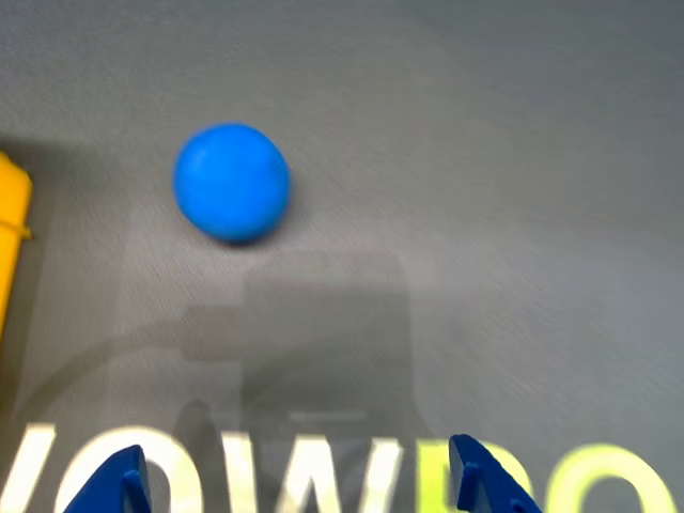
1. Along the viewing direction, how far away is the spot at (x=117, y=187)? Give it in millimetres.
Its depth is about 111 mm.
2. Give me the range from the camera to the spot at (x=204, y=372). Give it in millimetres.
That's 101 mm.
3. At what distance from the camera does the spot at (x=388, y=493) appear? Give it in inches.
Roughly 3.9 in.
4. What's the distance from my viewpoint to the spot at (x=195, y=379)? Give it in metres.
Maybe 0.101 m.
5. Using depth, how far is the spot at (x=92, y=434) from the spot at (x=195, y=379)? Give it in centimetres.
roughly 2.9 cm
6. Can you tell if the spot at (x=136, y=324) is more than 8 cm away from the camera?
Yes.
